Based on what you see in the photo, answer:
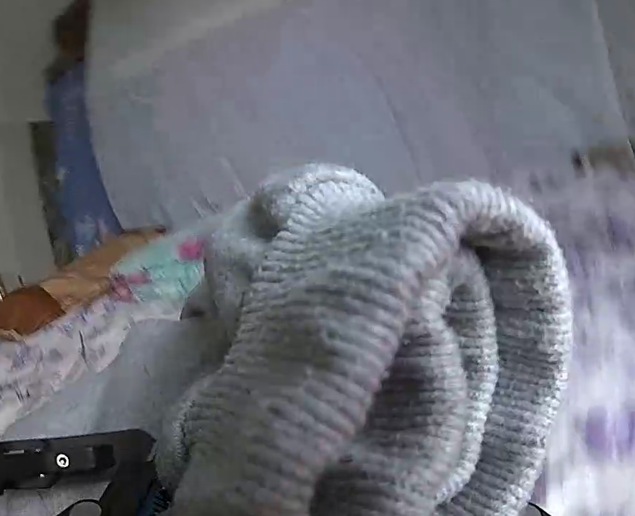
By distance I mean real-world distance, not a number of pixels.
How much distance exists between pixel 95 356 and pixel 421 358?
0.655m

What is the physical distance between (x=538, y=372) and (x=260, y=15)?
1141 mm

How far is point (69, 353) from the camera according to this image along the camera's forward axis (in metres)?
0.639

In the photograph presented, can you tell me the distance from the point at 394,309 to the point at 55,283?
3.569 feet

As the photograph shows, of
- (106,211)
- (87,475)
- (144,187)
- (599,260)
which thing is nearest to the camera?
(87,475)

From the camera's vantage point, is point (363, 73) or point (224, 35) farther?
point (224, 35)

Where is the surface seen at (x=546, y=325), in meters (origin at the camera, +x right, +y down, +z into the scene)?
(0.041, 0.011, 0.071)

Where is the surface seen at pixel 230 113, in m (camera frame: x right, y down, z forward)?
(-0.226, -0.387, 1.123)

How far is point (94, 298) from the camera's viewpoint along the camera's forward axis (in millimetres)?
955

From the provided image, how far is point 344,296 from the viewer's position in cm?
6.1

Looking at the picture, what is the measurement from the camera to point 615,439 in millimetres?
228

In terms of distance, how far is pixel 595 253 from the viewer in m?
0.545

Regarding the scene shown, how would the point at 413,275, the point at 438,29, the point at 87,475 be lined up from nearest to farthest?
the point at 413,275 < the point at 87,475 < the point at 438,29

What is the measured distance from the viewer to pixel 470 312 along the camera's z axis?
72mm

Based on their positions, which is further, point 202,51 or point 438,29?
point 202,51

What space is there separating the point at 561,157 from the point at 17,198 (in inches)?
82.58

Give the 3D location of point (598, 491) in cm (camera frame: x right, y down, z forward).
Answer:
(16.3, 12.7, 19.0)

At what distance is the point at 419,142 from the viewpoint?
904 mm

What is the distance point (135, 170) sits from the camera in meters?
1.341

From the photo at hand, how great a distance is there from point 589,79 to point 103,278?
3.725ft

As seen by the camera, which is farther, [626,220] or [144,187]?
[144,187]

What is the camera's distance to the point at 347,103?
96.5cm

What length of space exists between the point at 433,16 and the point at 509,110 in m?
0.248
